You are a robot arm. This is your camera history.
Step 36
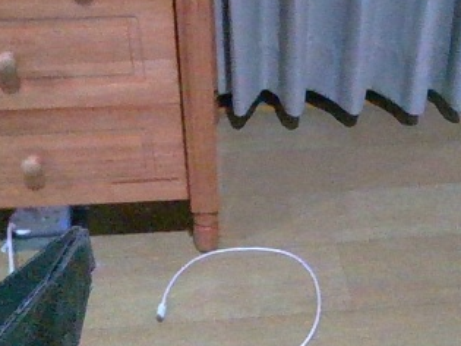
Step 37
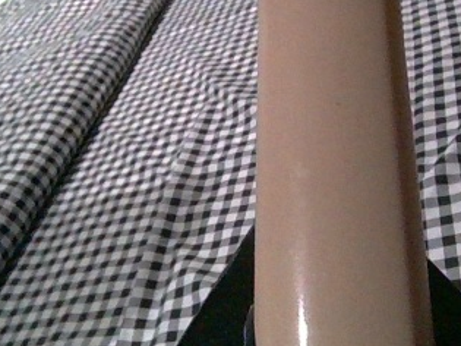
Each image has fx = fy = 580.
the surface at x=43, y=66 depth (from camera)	101.3 centimetres
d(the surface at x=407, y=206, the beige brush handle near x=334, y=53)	2.4 centimetres
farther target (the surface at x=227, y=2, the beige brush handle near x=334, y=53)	the surface at x=227, y=2
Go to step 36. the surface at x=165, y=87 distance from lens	71.3 centimetres
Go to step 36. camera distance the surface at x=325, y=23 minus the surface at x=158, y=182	18.2 centimetres
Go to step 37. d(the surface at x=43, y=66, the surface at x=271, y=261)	101.0 centimetres
